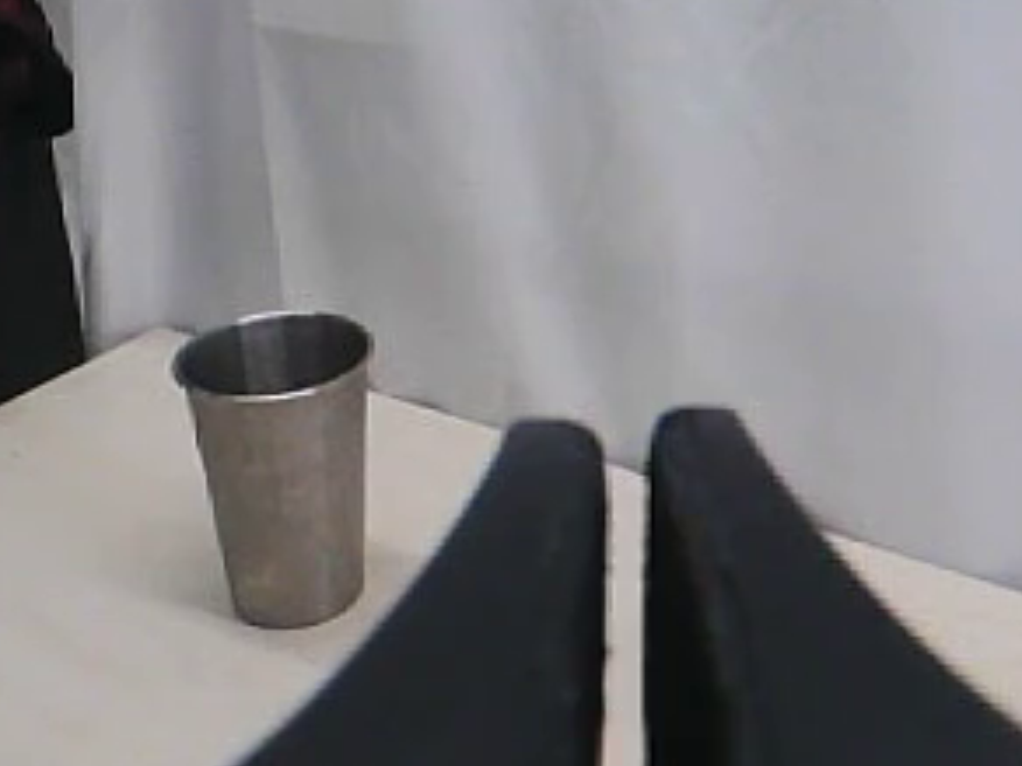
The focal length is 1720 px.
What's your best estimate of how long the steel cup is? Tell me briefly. 150 millimeters end to end.
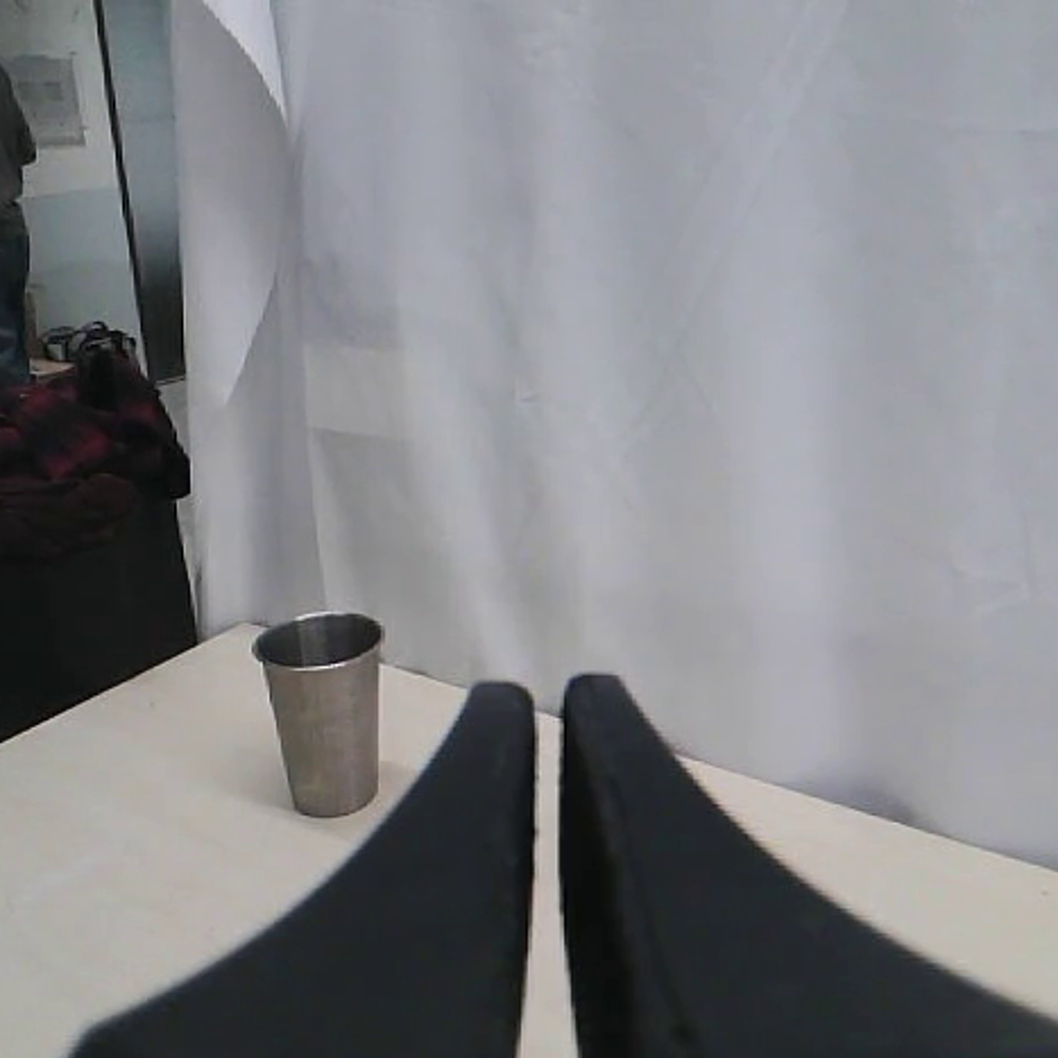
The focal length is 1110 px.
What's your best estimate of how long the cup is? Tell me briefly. 148 millimeters end to end.
